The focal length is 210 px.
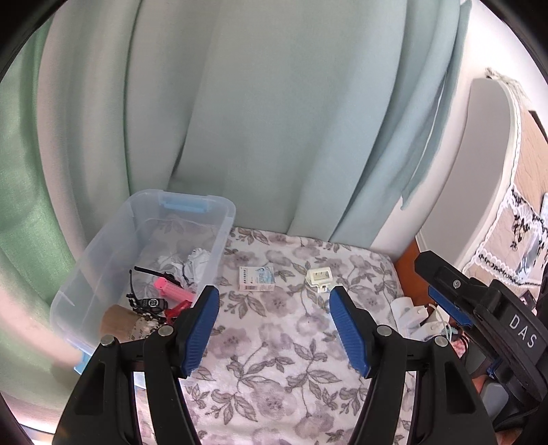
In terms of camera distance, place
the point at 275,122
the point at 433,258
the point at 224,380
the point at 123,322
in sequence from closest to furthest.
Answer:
the point at 433,258 < the point at 123,322 < the point at 224,380 < the point at 275,122

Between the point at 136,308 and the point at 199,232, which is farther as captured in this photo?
the point at 199,232

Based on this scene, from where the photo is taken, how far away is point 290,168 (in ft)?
1.282

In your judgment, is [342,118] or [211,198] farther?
[211,198]

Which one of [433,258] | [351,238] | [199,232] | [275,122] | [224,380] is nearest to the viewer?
[433,258]

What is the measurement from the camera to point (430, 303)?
345 millimetres

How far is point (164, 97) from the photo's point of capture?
271mm

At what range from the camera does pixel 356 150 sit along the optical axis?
0.327 m

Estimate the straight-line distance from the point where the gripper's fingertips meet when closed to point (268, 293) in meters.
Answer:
0.291

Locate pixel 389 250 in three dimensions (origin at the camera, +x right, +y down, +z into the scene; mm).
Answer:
(340, 44, 544)

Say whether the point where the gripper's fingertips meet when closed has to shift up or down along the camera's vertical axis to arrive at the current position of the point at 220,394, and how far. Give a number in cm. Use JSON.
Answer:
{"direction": "down", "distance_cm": 21.0}

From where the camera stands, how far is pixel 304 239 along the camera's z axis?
52.3cm

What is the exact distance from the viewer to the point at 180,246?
0.428m

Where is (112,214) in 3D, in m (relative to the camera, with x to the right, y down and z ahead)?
(-0.318, -0.042, 0.330)

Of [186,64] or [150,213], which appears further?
[150,213]

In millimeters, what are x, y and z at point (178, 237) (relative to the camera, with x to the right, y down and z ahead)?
(-194, 4, 411)

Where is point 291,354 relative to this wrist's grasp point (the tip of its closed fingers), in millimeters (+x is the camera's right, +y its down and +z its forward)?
(34, 169, 191)

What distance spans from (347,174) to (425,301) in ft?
1.074

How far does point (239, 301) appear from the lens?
1.276 feet

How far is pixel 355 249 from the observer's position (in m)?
0.539

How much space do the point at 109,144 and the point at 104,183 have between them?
74 mm

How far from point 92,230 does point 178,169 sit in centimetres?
22.5

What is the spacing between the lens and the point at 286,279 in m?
0.443

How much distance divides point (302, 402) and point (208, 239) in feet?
1.131

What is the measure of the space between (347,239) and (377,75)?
1.304 ft

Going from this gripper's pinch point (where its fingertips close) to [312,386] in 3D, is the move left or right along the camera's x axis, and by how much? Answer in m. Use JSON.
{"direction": "right", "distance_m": 0.067}

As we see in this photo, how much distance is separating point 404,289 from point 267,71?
1.828 feet
